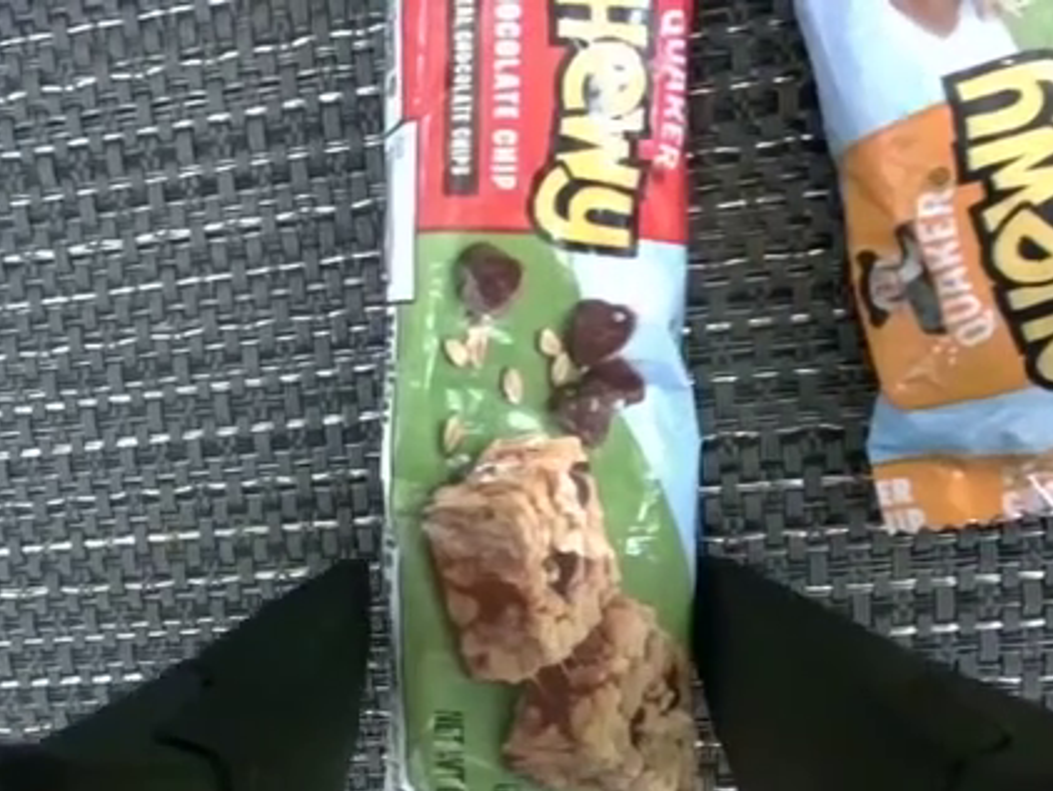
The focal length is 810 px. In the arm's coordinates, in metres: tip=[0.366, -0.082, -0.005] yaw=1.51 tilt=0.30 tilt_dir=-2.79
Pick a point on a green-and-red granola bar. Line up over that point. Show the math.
Green-and-red granola bar: at (540, 475)
Where the gripper would land: (539, 599)
Error right in the picture: about 0.001 m
Error up in the picture: about 0.019 m
Picture right, in the arm's axes = (cos(yaw), sin(yaw)) = (cos(1.51), sin(1.51)) = (0.061, 0.998)
Picture up, in the arm's axes = (-sin(yaw), cos(yaw)) = (-0.998, 0.061)
Move = error right * picture right + error up * picture up = 0.001 * (0.061, 0.998) + 0.019 * (-0.998, 0.061) = (-0.019, 0.002) m
Target = tip + move = (0.366, -0.082) + (-0.019, 0.002) = (0.347, -0.080) m
Distance to move = sqrt((-0.019)^2 + 0.002^2) = 0.019 m
Already lined up (within 0.02 m)? 0.019 < 0.02, so yes
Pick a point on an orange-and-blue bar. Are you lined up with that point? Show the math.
Orange-and-blue bar: at (1046, 250)
Where the gripper would land: (539, 599)
Error right in the picture: about 0.052 m
Error up in the picture: about 0.042 m
Picture right, in the arm's axes = (cos(yaw), sin(yaw)) = (cos(1.51), sin(1.51)) = (0.061, 0.998)
Picture up, in the arm's axes = (-sin(yaw), cos(yaw)) = (-0.998, 0.061)
Move = error right * picture right + error up * picture up = 0.052 * (0.061, 0.998) + 0.042 * (-0.998, 0.061) = (-0.039, 0.054) m
Target = tip + move = (0.366, -0.082) + (-0.039, 0.054) = (0.327, -0.028) m
Distance to move = sqrt((-0.039)^2 + 0.054^2) = 0.067 m
Lined up (within 0.02 m)? 0.067 >= 0.02, so no
